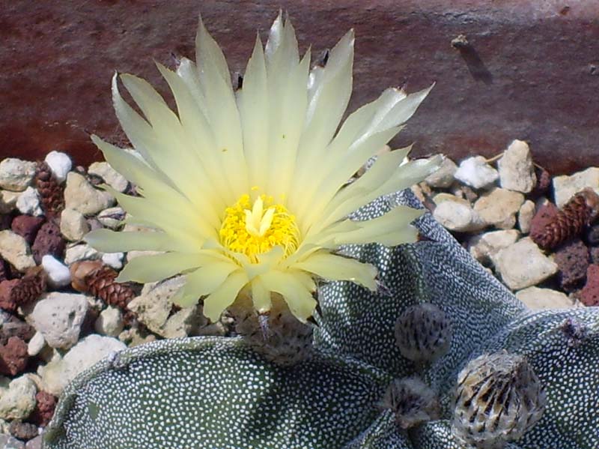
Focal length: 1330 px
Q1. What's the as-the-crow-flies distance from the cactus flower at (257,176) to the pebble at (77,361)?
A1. About 0.085 m

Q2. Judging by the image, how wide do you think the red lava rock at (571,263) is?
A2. About 0.009 m

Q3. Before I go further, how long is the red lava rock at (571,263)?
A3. About 0.013 m

